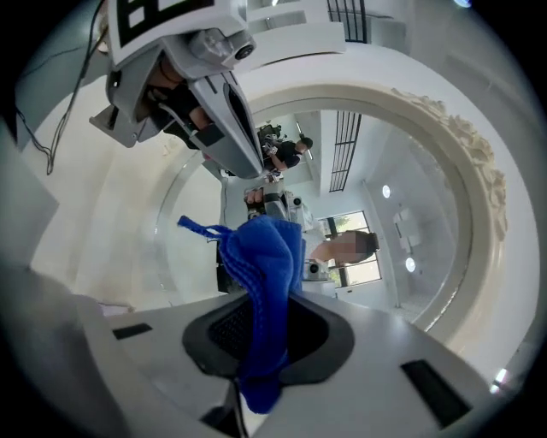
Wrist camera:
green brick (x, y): not in frame
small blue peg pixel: small blue peg not found
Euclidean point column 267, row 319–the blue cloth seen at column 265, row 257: 0.042 m
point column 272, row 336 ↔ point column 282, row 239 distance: 0.068 m
